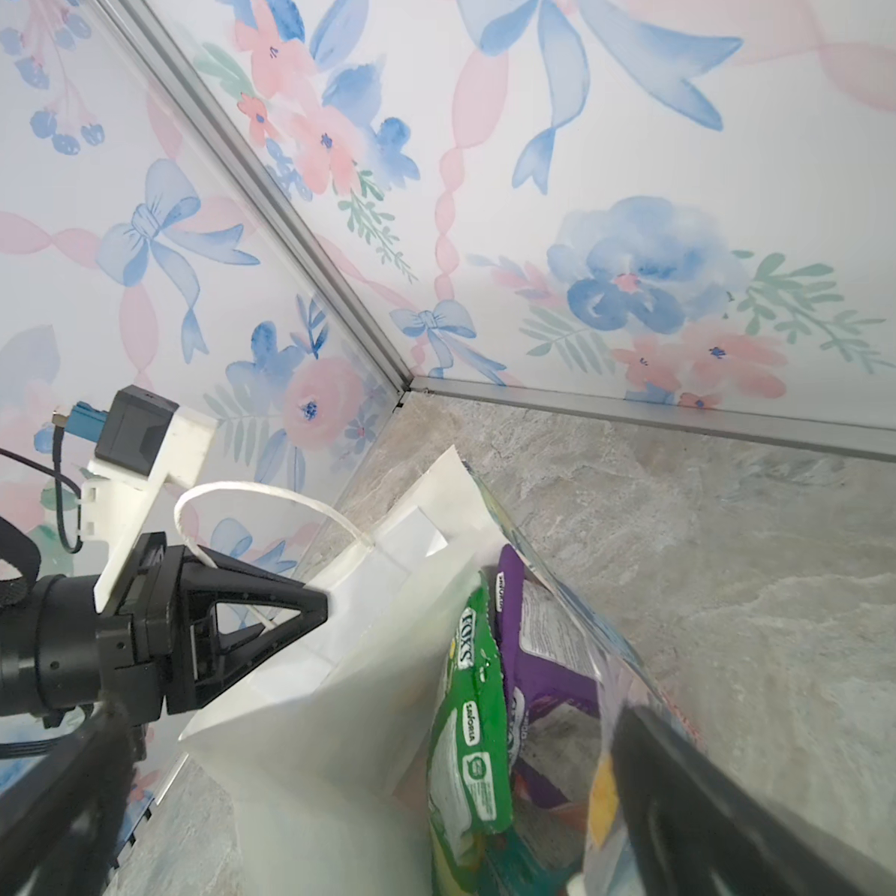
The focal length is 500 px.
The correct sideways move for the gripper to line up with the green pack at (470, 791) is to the right.
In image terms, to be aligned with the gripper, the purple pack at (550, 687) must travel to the left.
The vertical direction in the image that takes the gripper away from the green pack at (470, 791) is up.
